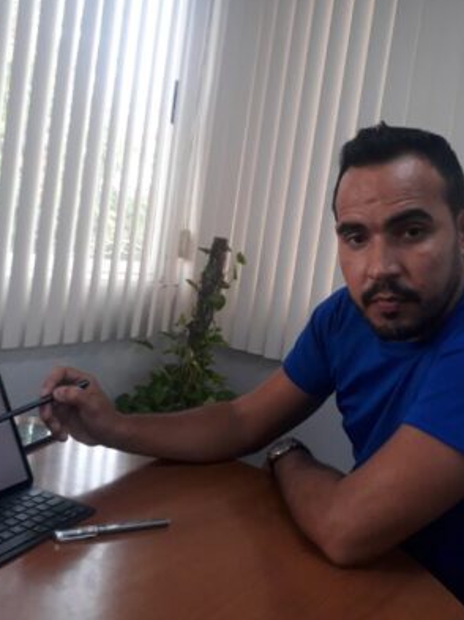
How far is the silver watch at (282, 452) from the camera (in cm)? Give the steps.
Edges: (266, 463), (303, 443)
Real size ≈ 6.4 cm
Apparent size = √((303 - 266)² + (463 - 443)²) = 42 px
Focal length ≈ 610 px
Distance from the camera = focal length × real size / apparent size = 610 × 6.4 / 42 = 93.0 cm
